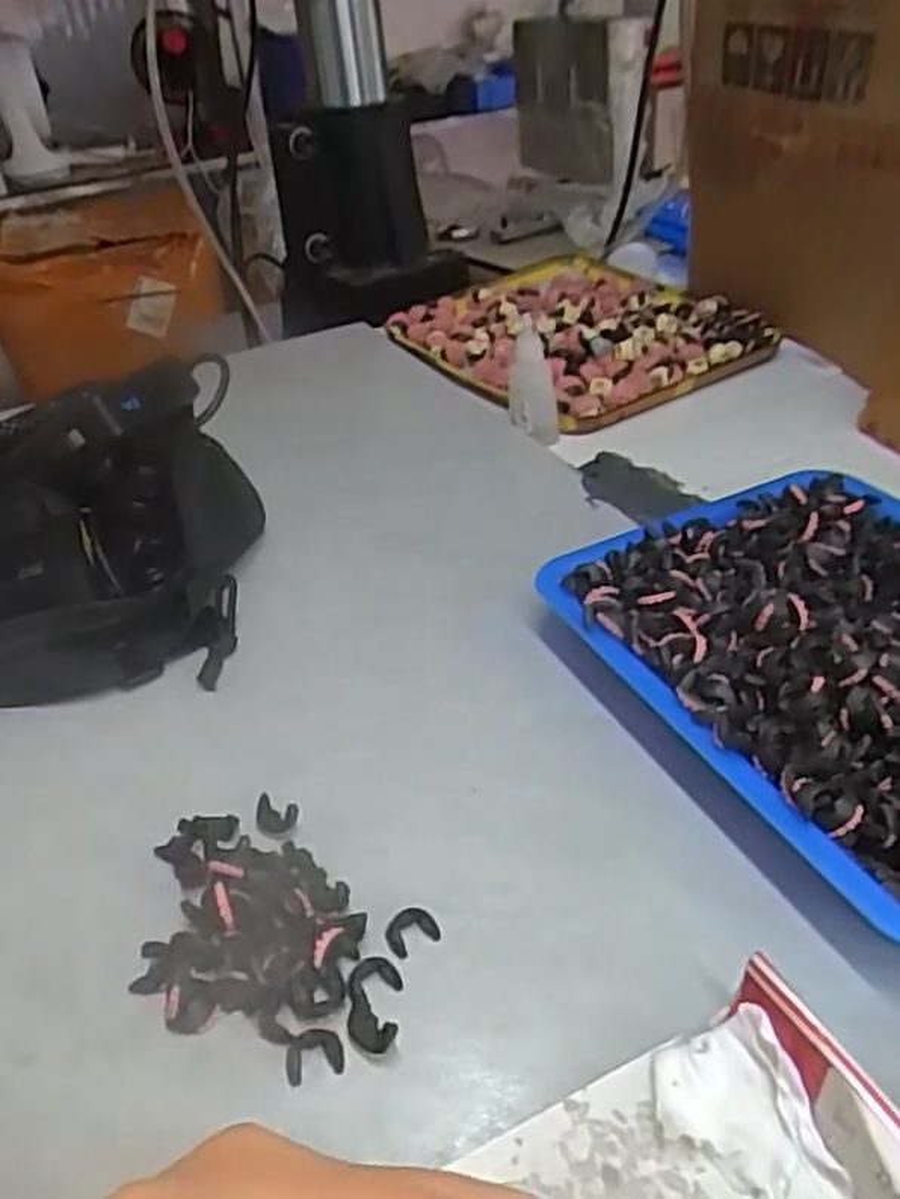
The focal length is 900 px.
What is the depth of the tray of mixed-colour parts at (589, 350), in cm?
66.6
